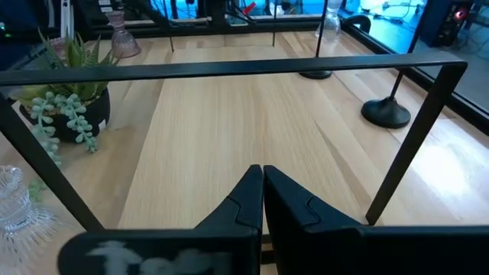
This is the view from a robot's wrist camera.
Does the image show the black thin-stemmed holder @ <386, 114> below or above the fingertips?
above
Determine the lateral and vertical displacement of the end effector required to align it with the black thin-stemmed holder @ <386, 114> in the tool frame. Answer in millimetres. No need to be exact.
right 202 millimeters and down 40 millimeters
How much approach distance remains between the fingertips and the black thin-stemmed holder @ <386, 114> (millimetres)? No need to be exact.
approximately 260 millimeters
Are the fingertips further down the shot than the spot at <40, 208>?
no
